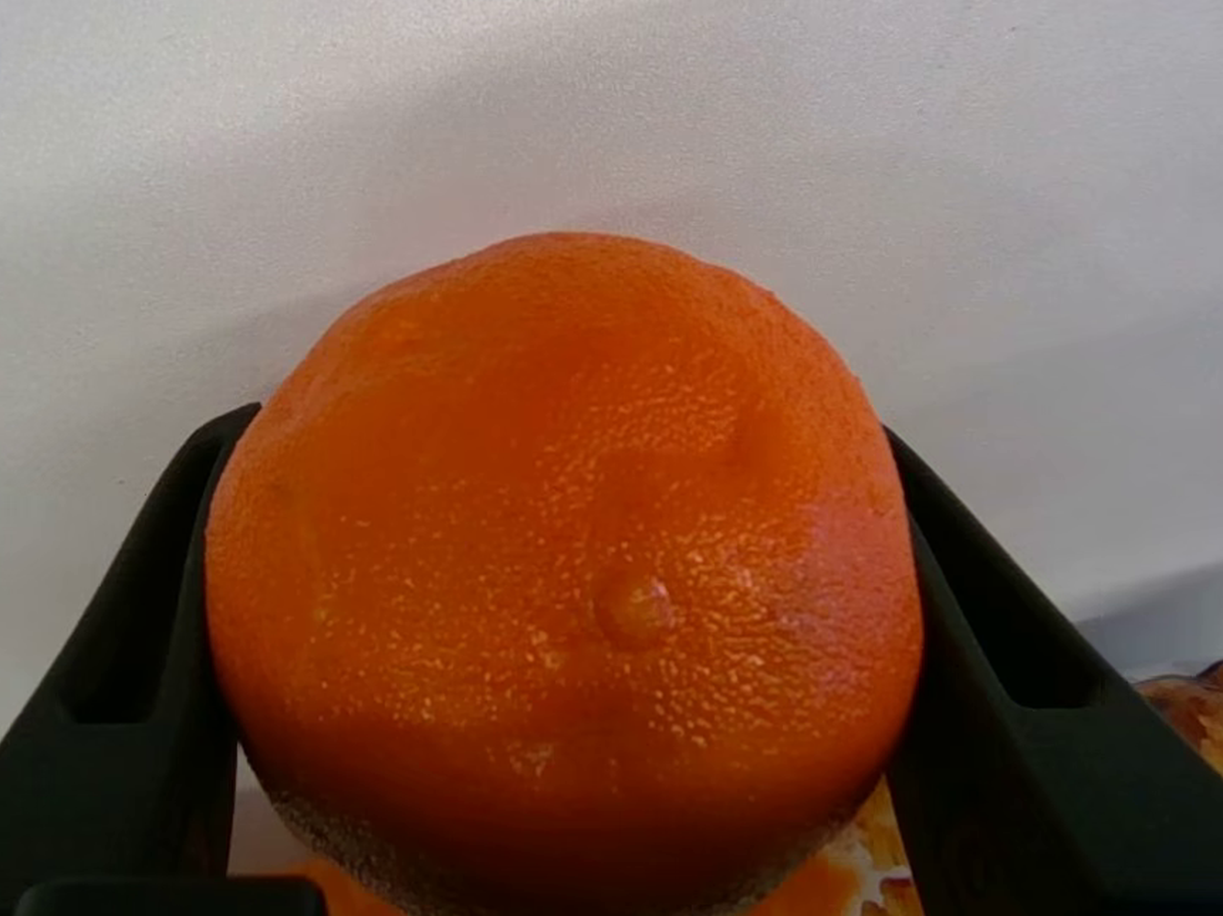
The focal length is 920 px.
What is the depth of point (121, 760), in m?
0.072
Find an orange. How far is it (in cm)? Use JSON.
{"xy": [561, 591], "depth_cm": 6.9}
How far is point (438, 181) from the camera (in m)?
0.133
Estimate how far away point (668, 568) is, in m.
0.069
